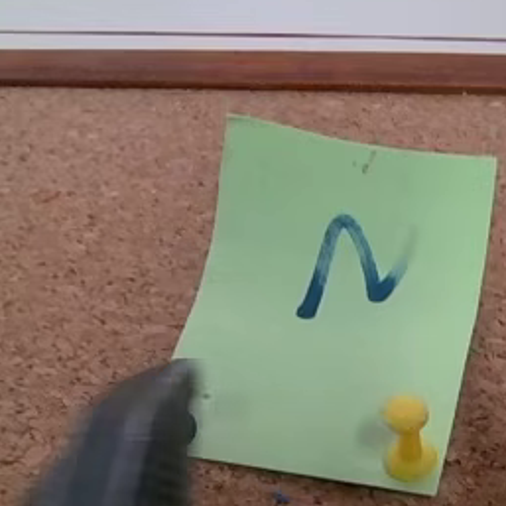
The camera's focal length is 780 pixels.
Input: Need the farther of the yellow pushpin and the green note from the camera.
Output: the green note
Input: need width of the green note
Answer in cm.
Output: 5.3 cm
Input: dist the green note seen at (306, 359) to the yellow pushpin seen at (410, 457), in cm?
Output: 2.9 cm
